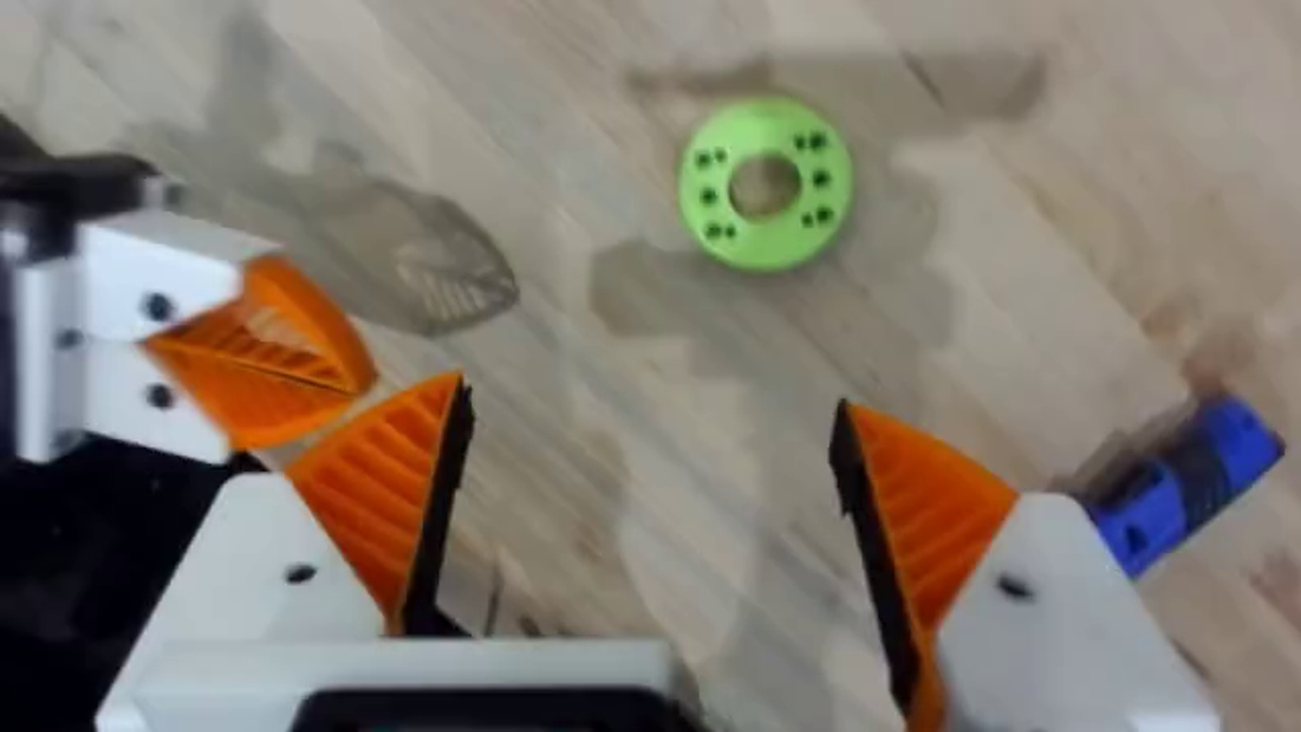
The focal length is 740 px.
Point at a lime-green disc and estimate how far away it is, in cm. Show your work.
Pixel: (761, 129)
Endpoints: (679, 184), (852, 184)
Size in the image = 852 - 679 = 173 px
Physical size ≈ 8.8 cm
Distance from the camera = focal length × physical size / size in the image = 740 × 8.8 / 173 = 37.6 cm
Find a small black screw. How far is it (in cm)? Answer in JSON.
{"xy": [159, 397], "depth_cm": 27.2}
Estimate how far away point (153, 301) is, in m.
0.255
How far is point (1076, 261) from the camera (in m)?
0.401
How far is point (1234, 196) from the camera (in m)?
0.385
